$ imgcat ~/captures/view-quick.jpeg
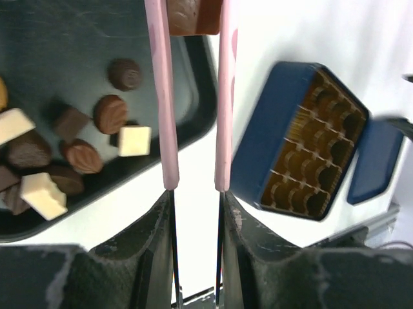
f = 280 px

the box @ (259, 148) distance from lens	33 cm
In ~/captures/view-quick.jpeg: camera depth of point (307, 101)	34 cm
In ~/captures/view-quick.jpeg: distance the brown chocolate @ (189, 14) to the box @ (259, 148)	23 cm
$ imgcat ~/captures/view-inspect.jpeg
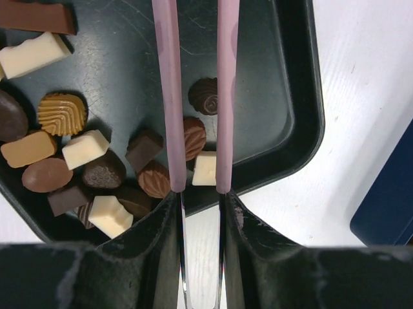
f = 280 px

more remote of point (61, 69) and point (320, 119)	point (320, 119)
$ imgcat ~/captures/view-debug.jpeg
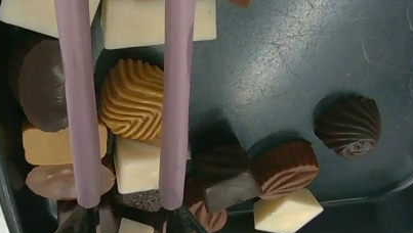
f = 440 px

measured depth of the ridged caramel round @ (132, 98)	16 cm
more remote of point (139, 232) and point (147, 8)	point (139, 232)
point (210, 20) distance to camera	14 cm
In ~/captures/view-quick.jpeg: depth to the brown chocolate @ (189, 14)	12 cm
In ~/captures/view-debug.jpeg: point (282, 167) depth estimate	22 cm
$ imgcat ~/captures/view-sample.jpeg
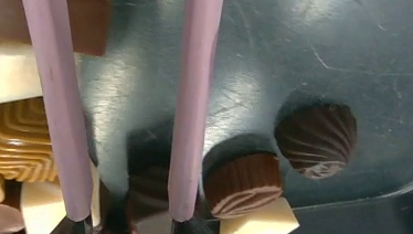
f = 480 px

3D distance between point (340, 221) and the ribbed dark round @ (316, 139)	9 cm
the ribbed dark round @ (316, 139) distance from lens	18 cm
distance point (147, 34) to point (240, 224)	11 cm
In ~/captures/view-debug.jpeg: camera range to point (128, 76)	16 cm
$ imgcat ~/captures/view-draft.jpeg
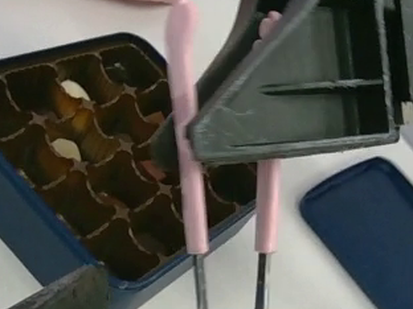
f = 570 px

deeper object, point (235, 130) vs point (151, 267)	point (151, 267)
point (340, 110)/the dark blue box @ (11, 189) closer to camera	point (340, 110)
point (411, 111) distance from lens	23 cm
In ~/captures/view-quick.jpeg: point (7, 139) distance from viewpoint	18 cm
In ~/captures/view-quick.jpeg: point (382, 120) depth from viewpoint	58 cm
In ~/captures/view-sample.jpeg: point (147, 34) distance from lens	14 cm
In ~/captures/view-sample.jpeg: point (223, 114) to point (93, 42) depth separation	6 cm
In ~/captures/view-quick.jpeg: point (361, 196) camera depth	63 cm
